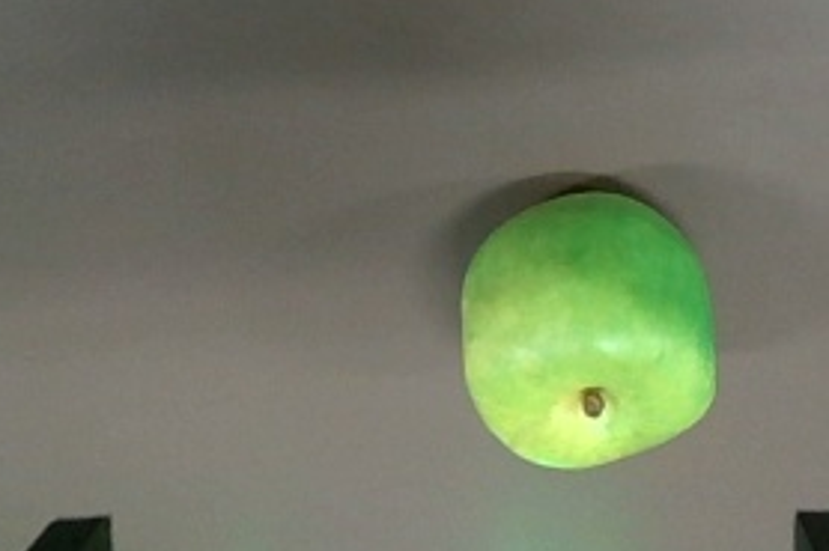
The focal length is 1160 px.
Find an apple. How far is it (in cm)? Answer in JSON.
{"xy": [588, 296], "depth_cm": 32.5}
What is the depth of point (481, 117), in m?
0.360
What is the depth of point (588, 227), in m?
0.343
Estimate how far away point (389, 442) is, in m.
0.450
